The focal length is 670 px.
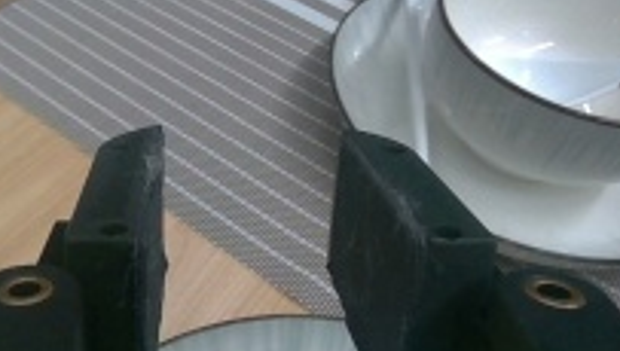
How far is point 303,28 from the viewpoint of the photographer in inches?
14.53

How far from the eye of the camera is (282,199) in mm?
288

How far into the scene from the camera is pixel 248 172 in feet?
0.967

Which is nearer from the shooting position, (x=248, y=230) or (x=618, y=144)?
(x=618, y=144)

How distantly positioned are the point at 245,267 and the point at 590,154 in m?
0.131

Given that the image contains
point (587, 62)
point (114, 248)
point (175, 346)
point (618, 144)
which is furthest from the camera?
point (587, 62)

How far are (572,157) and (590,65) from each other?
0.064 m

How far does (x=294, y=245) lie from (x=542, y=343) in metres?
0.208

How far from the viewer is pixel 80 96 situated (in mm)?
307

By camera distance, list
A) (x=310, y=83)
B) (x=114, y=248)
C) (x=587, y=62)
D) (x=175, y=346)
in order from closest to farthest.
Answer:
1. (x=114, y=248)
2. (x=175, y=346)
3. (x=587, y=62)
4. (x=310, y=83)

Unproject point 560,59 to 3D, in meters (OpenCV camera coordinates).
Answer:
(0.109, -0.052, 0.319)

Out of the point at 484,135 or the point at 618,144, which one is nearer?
the point at 618,144

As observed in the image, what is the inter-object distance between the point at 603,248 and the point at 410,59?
0.108 metres

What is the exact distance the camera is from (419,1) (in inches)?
13.51

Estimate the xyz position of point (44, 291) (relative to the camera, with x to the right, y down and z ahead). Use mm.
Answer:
(-28, 13, 68)

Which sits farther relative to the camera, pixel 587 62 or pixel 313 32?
pixel 313 32

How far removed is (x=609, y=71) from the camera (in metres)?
0.295

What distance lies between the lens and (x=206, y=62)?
0.337 metres

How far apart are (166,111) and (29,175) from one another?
7.2 centimetres

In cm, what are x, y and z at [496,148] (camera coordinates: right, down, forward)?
(7.0, -1.1, 27.1)

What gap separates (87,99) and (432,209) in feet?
0.839

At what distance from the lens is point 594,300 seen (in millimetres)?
76

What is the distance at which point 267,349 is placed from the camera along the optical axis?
0.682 feet
